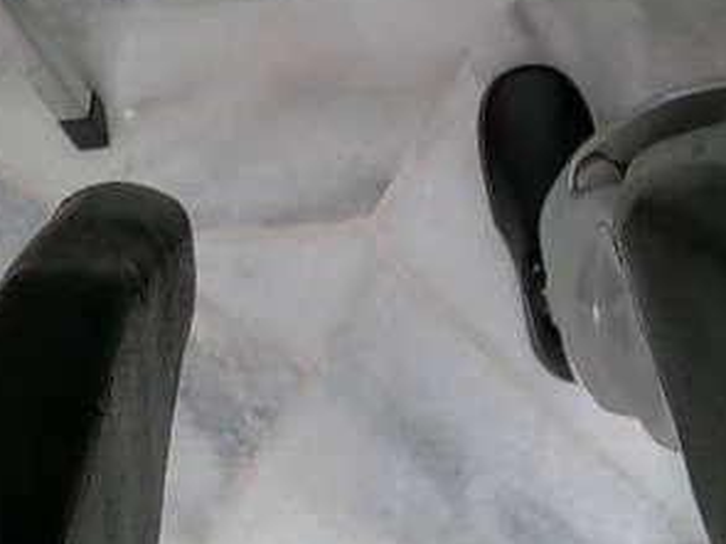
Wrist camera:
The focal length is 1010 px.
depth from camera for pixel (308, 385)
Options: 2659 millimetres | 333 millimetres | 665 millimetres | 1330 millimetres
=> 665 millimetres
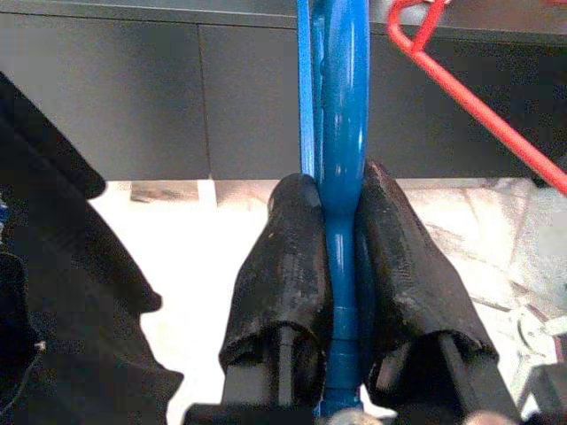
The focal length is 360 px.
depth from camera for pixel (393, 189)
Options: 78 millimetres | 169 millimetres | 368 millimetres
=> 78 millimetres
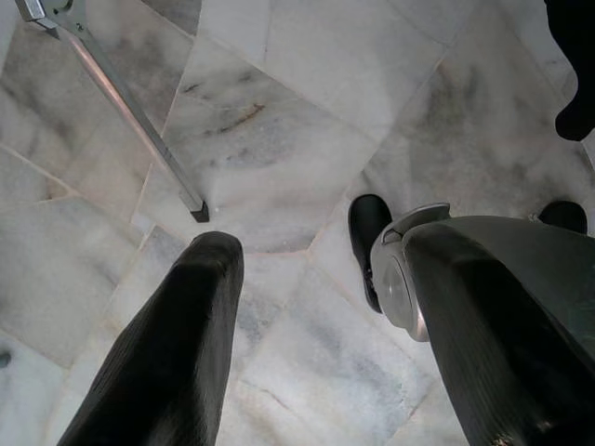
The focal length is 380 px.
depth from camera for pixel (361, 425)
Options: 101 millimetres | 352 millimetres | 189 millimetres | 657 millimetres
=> 657 millimetres
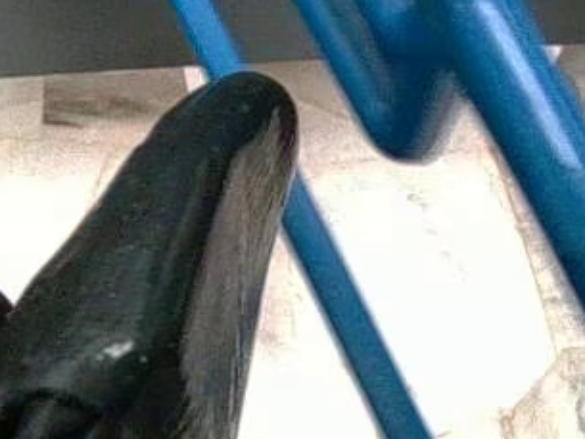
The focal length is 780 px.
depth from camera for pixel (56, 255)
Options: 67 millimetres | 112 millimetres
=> 67 millimetres
